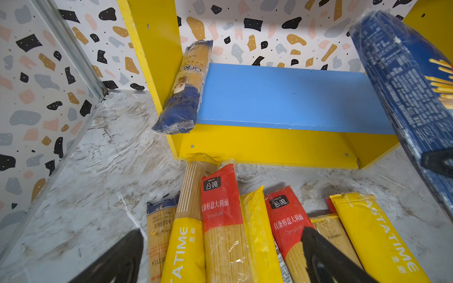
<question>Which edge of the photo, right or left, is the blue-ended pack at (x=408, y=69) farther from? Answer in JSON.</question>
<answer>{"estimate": "left"}</answer>
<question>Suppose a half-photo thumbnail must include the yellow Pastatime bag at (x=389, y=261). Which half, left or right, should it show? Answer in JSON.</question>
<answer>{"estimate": "right"}</answer>
